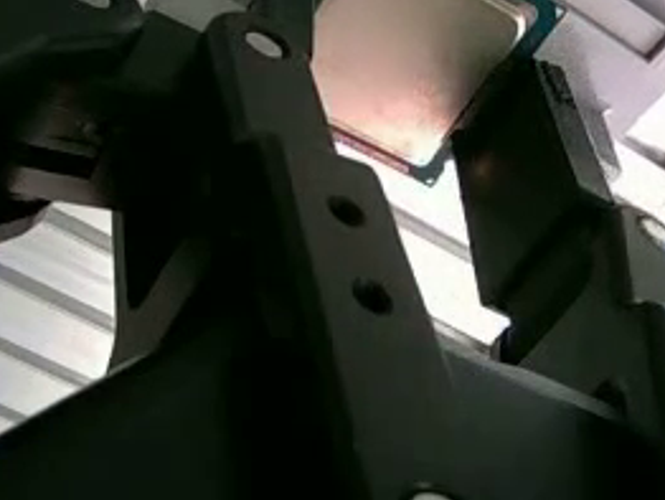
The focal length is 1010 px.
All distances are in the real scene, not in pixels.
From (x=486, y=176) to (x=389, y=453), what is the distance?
3.40 inches

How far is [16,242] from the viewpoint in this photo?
0.425 meters

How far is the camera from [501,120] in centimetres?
15.1

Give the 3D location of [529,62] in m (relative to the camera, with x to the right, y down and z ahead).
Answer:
(0.030, -0.029, 0.150)

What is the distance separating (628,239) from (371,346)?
52 millimetres

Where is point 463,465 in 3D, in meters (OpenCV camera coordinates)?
(0.009, 0.015, 0.072)

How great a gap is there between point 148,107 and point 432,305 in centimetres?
33.9

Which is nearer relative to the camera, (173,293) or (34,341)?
(173,293)

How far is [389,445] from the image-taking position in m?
0.070

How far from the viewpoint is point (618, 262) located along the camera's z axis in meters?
0.114

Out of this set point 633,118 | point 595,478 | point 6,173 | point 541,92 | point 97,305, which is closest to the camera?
point 595,478

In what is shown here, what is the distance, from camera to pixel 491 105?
0.507ft

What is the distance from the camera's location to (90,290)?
0.441 m

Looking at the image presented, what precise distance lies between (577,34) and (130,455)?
1.006 feet

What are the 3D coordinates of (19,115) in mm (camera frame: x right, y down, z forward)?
(-32, -14, 102)

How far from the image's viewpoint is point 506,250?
0.137 metres

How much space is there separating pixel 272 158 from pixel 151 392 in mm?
26

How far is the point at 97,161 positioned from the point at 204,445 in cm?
4.7

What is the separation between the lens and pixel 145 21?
112 millimetres

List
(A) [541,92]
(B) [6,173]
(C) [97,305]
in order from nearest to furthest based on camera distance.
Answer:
(B) [6,173]
(A) [541,92]
(C) [97,305]

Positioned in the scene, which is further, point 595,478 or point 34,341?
point 34,341

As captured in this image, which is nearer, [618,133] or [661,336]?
[661,336]

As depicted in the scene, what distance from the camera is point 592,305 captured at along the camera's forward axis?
0.114 meters
